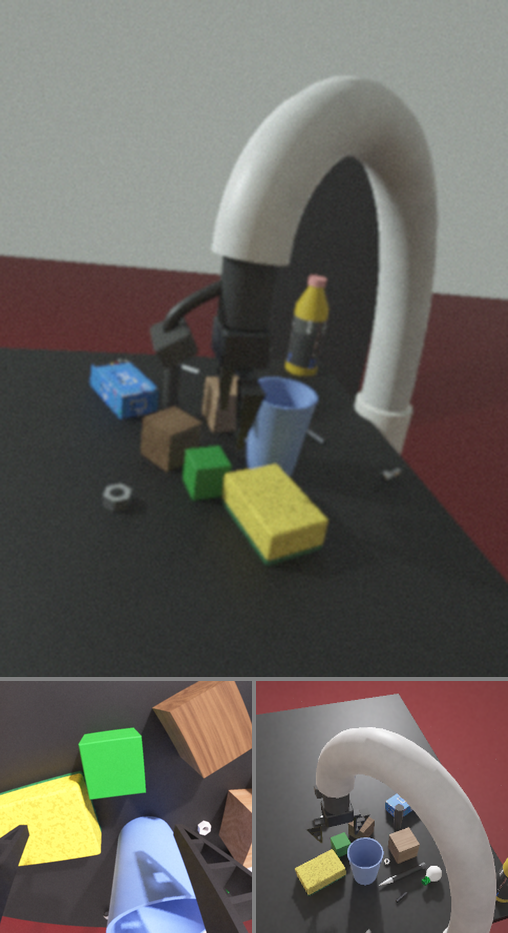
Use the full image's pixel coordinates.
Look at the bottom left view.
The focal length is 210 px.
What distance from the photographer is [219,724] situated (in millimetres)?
116

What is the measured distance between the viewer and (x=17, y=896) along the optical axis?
261 millimetres

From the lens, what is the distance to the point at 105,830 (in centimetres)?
21.0

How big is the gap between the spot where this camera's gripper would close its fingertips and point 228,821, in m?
0.16

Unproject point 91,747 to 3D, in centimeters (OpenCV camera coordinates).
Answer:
(-2.2, -3.8, 12.7)

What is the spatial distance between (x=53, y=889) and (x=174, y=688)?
272 millimetres

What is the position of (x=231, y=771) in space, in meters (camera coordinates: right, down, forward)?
(0.106, -0.035, 0.188)

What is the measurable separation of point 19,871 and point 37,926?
2.13m

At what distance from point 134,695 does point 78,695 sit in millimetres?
45

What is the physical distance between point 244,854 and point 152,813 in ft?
0.33

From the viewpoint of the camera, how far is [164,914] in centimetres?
17.3

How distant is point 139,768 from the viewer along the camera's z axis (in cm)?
13.7

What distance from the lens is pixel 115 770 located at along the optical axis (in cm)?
13.6

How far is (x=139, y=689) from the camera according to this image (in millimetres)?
146

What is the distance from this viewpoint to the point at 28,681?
13.2cm

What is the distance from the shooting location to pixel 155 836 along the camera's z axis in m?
0.17

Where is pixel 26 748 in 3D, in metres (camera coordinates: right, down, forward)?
(-0.086, -0.051, 0.161)

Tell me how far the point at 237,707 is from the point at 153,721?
0.232 ft

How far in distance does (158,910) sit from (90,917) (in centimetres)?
16.4
